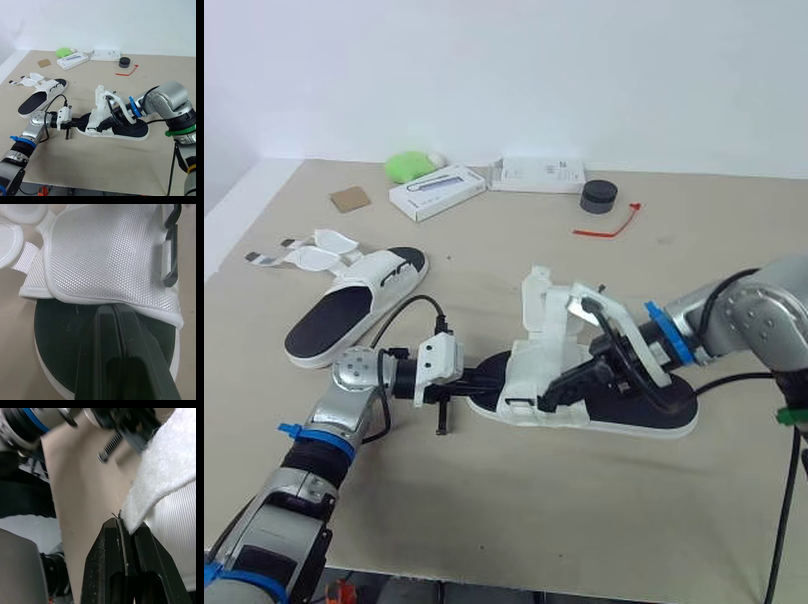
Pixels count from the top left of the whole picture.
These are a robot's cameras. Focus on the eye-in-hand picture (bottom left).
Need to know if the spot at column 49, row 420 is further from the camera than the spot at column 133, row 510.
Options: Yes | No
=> Yes
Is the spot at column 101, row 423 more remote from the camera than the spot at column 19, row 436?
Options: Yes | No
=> No
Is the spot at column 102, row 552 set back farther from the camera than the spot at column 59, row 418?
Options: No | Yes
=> No
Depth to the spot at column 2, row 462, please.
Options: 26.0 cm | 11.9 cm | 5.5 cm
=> 26.0 cm
